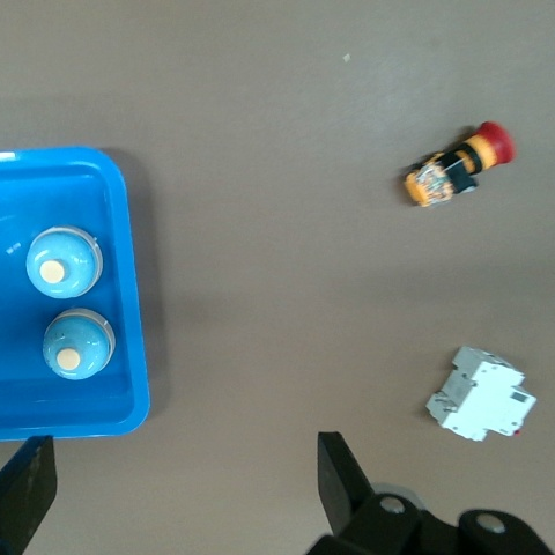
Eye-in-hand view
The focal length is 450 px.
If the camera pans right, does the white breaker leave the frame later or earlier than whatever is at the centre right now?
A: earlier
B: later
B: later
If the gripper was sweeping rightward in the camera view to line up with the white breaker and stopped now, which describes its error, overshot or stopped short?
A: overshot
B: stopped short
B: stopped short
